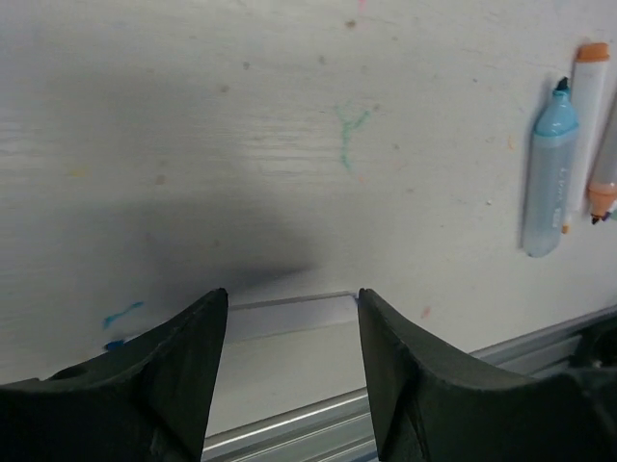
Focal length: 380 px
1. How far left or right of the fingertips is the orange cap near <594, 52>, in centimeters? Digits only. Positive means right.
14.4
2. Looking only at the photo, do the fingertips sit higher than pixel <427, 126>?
no
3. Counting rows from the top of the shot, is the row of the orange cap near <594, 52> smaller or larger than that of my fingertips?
smaller
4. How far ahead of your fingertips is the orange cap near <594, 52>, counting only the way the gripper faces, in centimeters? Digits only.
10.4
